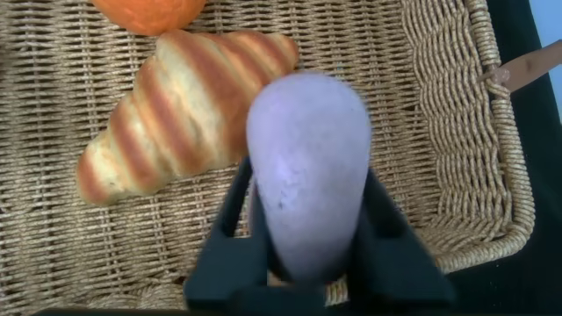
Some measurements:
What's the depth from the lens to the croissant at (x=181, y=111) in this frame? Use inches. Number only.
5.7

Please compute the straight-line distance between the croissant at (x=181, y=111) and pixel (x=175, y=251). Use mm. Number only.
93

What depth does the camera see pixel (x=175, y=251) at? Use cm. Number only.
18.1

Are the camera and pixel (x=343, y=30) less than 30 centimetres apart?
Yep.

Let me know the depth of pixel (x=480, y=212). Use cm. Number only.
18.3

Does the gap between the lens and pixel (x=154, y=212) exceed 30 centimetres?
Nope.

